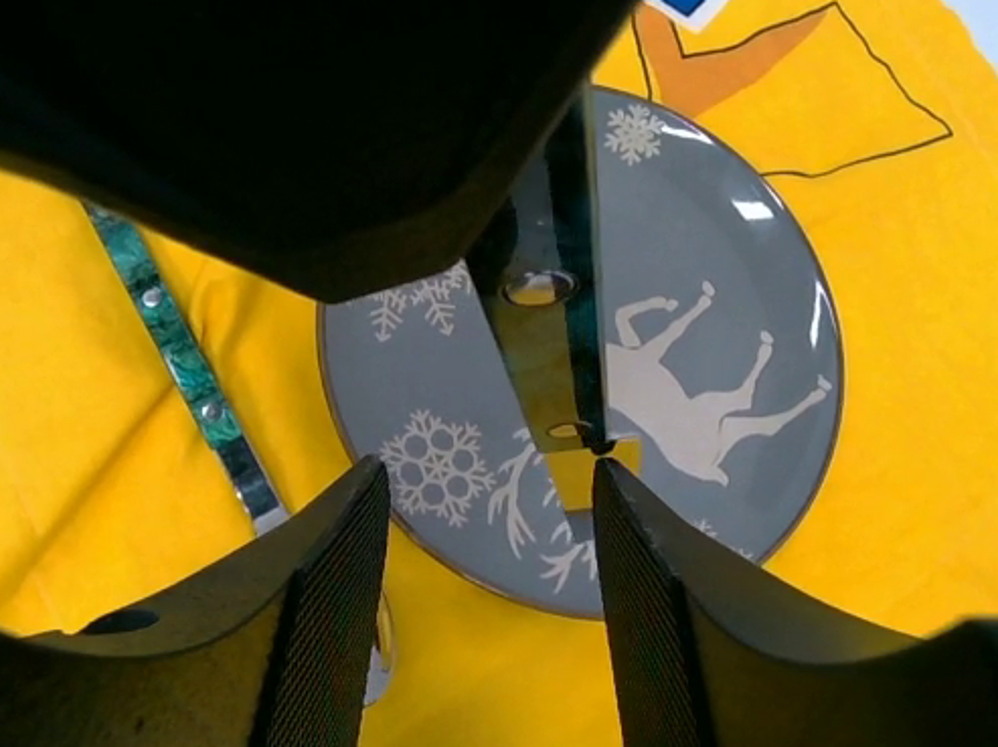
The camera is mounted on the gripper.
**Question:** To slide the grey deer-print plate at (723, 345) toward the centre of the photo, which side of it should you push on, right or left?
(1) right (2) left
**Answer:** (1) right

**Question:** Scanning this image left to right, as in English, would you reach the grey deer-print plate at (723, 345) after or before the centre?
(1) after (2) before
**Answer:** (1) after

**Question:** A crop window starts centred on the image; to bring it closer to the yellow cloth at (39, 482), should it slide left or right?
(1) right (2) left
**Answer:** (2) left

